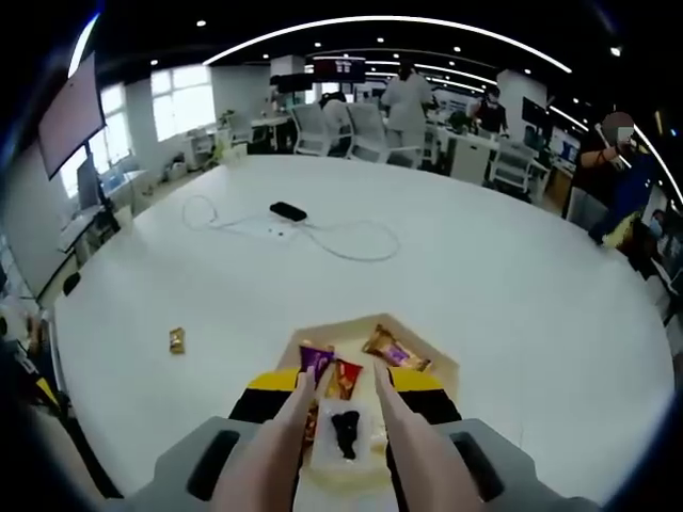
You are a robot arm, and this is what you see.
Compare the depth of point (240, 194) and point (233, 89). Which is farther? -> Point (233, 89).
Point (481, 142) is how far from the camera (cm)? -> 195.6 cm.
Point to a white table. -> (512, 277)
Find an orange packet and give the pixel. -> (387, 349)
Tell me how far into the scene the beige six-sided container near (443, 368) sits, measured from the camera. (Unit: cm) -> 22.2 cm.
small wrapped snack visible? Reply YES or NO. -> YES.
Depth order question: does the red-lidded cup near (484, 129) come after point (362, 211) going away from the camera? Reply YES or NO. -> Red-lidded cup not visible.
